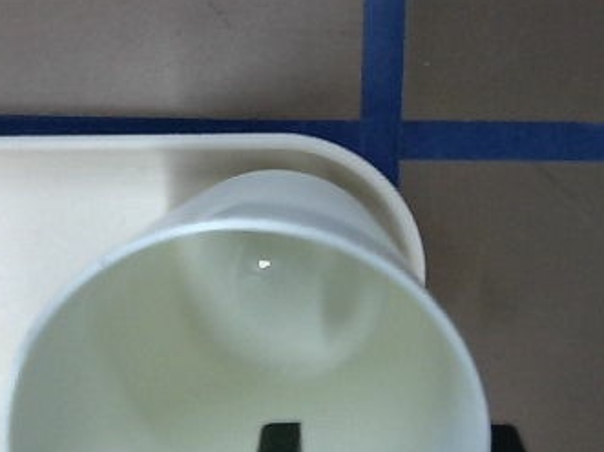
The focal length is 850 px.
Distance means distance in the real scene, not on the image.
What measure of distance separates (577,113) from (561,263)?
38 mm

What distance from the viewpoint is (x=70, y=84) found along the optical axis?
206mm

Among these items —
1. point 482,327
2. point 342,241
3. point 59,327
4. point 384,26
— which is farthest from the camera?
point 482,327

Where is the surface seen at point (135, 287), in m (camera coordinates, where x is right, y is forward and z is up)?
(-0.037, 0.193, -0.014)

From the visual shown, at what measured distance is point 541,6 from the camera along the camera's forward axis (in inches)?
7.71

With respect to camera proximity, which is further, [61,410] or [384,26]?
[384,26]

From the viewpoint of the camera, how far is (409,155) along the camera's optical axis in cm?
20.8

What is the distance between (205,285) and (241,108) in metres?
0.046

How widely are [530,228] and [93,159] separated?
0.110m

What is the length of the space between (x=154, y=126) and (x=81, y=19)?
0.031m

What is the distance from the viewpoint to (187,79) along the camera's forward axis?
0.670 feet

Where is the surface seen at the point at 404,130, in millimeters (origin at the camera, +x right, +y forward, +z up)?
(25, 206, 24)

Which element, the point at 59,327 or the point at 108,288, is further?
the point at 108,288

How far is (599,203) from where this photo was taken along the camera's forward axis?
209 mm

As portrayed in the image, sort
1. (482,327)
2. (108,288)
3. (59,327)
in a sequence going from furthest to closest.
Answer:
(482,327) → (108,288) → (59,327)

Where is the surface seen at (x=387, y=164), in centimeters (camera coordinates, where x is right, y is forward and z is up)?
(2.1, 20.9, 1.5)

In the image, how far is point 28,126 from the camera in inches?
8.25

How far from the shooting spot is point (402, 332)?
0.644 ft

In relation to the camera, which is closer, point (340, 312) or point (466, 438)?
point (466, 438)

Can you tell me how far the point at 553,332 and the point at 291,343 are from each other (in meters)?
0.068

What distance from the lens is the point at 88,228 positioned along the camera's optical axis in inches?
8.43

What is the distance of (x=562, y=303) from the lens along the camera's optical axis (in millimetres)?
217

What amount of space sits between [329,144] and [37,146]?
7.1cm
